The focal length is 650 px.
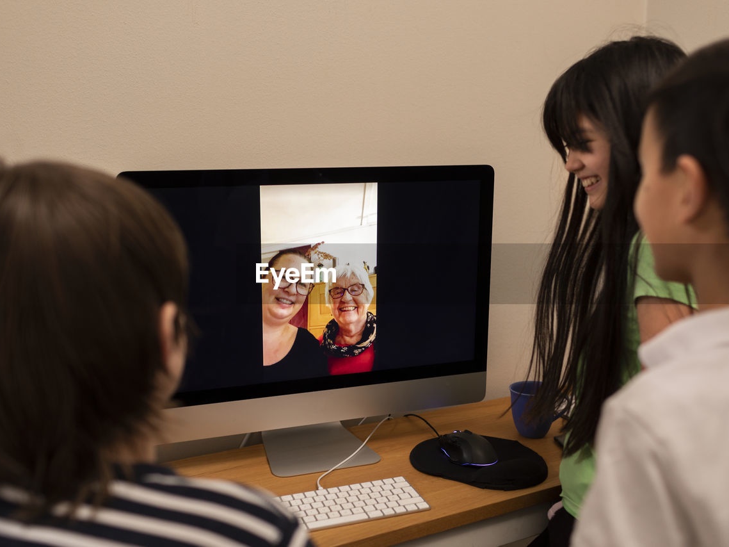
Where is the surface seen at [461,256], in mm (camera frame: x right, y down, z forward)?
(215, -38, 1457)

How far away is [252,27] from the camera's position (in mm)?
1391

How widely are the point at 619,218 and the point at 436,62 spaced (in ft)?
2.28

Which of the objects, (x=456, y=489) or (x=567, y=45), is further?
(x=567, y=45)

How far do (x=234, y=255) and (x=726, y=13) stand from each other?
4.83 ft

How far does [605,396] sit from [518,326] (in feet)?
2.18

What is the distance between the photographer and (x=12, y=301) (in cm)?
52

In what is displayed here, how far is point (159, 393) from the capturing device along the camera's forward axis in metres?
0.64

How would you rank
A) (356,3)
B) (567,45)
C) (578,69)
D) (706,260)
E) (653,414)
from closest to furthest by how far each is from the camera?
(653,414) → (706,260) → (578,69) → (356,3) → (567,45)

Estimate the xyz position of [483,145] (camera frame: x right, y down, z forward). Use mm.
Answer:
(309, -333, 1703)

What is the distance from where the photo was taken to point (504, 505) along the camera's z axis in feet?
4.07

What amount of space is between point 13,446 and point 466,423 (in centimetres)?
120

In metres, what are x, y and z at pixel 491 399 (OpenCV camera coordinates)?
(0.35, 0.35, 1.82)

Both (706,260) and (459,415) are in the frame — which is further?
(459,415)

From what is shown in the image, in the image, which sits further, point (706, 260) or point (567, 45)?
point (567, 45)

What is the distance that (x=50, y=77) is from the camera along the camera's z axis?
1.25m

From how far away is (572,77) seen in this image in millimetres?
1171

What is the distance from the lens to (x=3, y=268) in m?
0.52

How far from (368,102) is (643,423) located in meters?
1.15

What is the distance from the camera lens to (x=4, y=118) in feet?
4.04

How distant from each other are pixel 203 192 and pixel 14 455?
72 cm

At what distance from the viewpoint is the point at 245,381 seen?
131 centimetres

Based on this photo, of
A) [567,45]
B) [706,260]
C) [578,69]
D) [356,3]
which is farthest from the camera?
[567,45]
